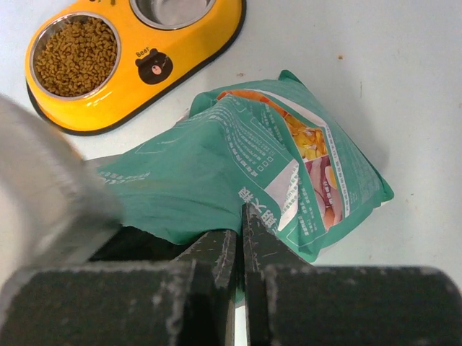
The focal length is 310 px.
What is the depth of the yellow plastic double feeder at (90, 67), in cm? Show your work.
Physical span ~ 25.8 cm
Edge pixels: (25, 67), (201, 67)
Span in the image = 201 - 25 = 176 px
Depth = focal length * physical span / span in the image = 310 * 25.8 / 176 = 45.4 cm
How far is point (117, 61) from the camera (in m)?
0.44
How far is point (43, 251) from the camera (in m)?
0.07
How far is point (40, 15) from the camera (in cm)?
52.0
